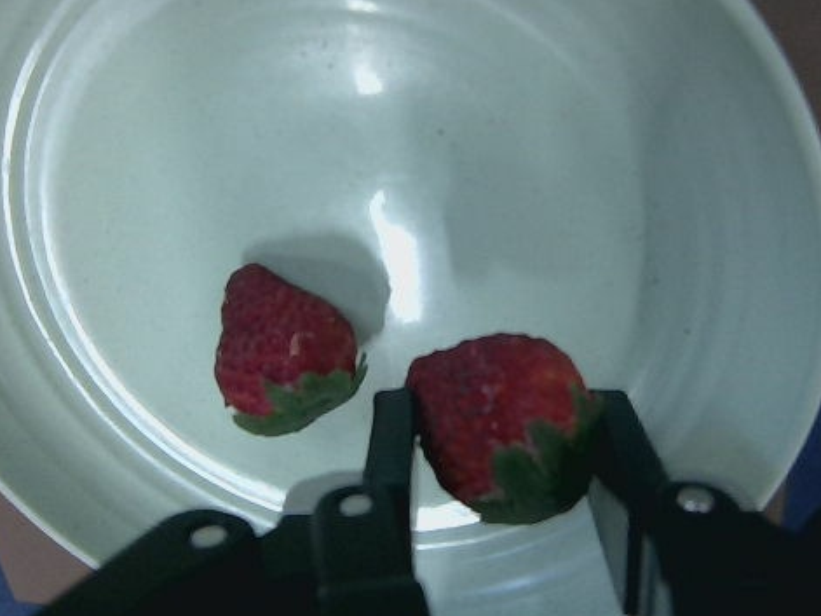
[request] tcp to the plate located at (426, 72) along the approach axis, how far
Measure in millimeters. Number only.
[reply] 18
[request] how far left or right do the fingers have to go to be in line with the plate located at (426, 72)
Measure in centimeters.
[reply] 1.6 left
